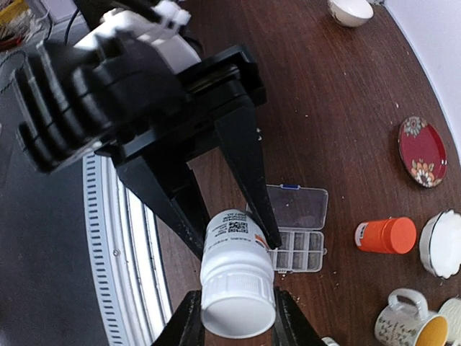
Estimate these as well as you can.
Q: How far across, left or right, is the orange bottle at pixel (x=391, y=236) from the jaws (centimetres)? Round it.
A: 21 cm right
Q: From the fingertips, how would one move along the gripper's axes to arrive at the white bottle at pixel (x=238, y=269) (centimetres)? Round it.
A: 0 cm left, 2 cm up, 0 cm forward
